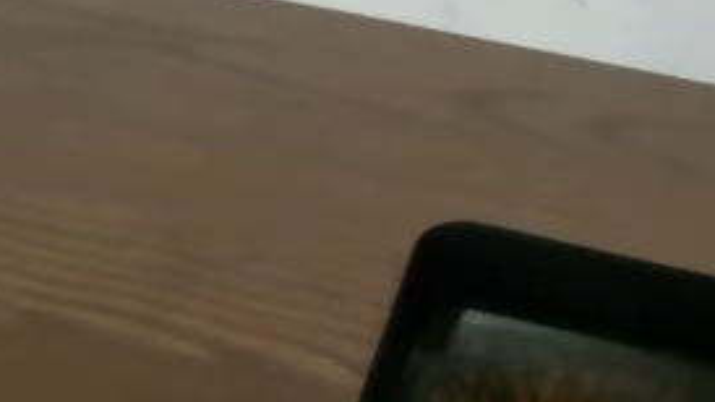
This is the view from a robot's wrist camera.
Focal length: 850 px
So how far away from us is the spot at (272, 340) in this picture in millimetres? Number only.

342

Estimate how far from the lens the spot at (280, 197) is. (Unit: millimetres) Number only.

420

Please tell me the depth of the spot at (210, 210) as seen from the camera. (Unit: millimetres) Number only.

408

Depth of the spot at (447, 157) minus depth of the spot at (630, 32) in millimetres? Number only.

-94

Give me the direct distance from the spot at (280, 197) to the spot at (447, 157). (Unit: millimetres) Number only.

98

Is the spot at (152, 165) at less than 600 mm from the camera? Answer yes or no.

yes

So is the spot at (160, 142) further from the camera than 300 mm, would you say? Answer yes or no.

yes

